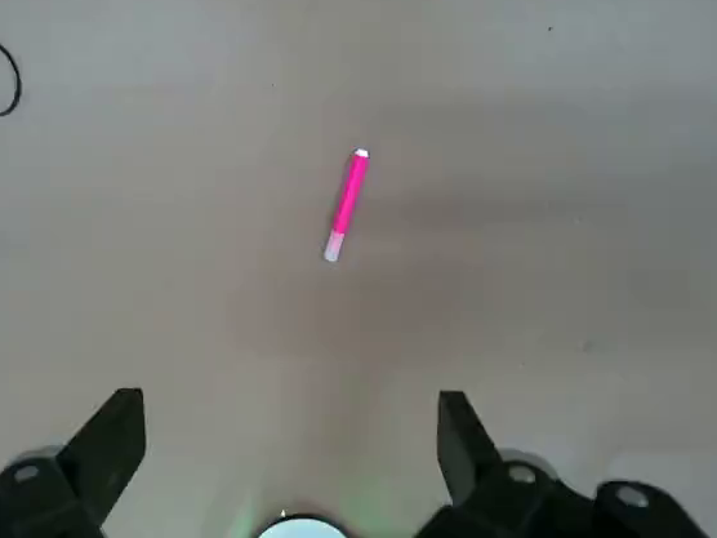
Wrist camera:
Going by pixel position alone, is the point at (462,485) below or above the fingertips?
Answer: Below
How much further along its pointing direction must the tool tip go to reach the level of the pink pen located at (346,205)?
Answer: 16.3 inches
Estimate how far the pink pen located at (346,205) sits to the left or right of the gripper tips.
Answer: Right: 1.2 inches
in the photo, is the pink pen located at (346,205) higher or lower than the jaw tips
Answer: Higher
